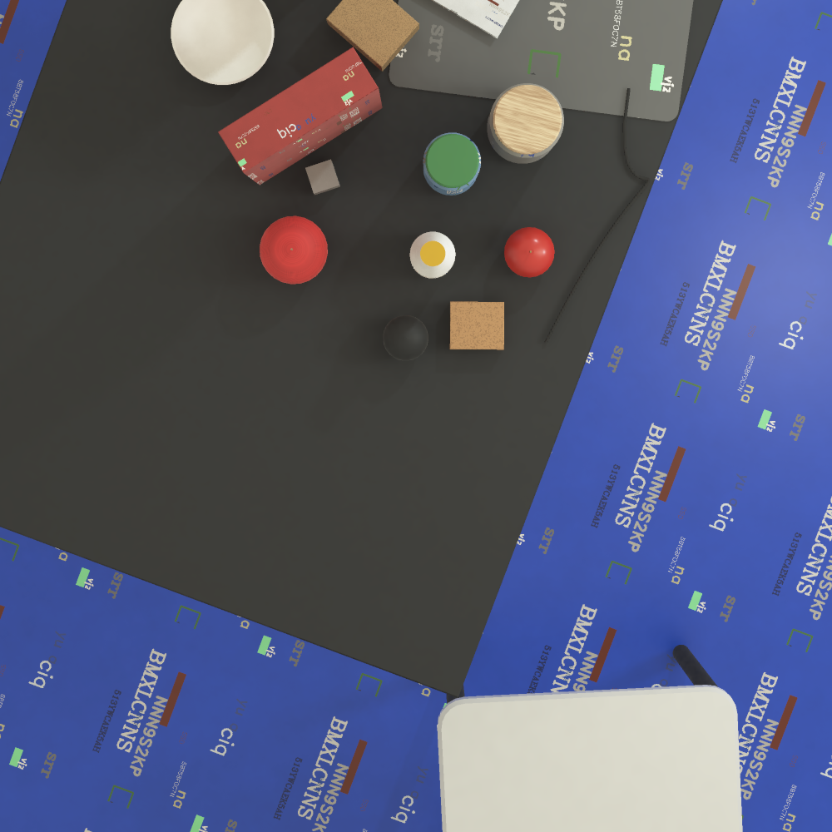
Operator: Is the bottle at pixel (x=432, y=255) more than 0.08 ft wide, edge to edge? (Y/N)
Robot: Y
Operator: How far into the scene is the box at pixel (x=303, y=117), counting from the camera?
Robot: 8.5 ft
